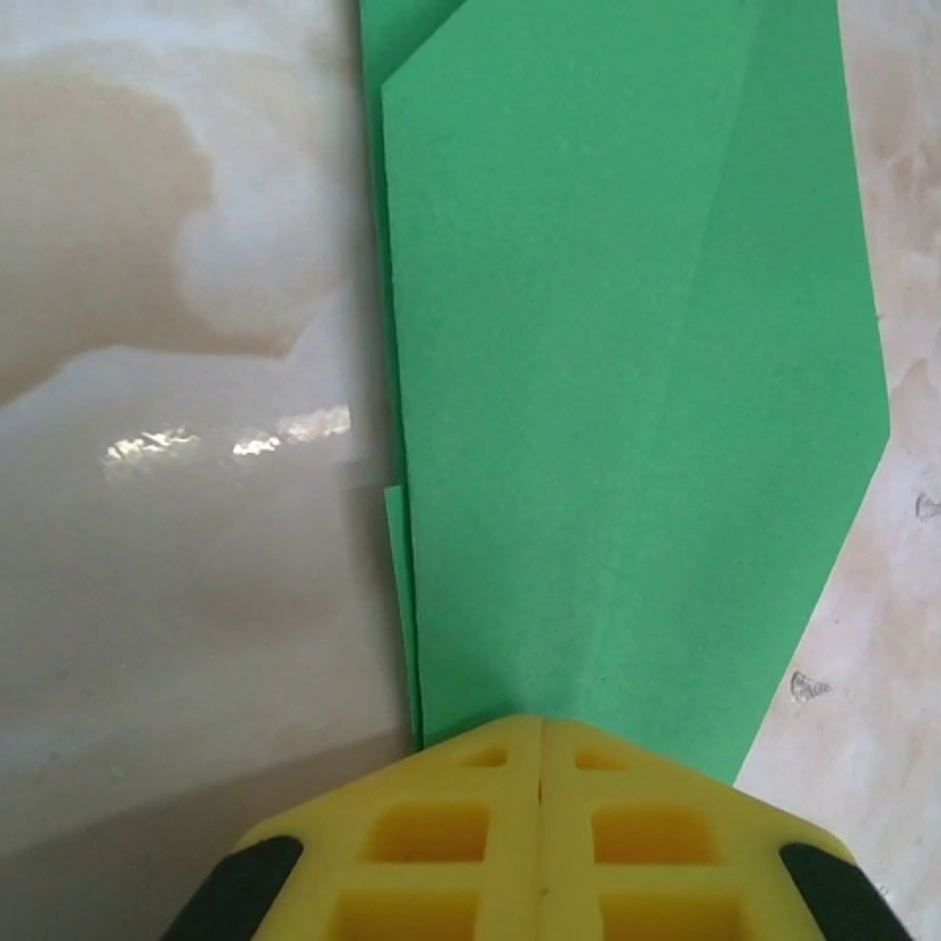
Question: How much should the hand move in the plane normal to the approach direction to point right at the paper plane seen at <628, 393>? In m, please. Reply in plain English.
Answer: You'd move 0.011 meters to the right and 0.037 meters up.

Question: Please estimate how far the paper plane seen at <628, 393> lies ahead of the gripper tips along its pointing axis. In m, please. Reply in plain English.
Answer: 0.029 meters.

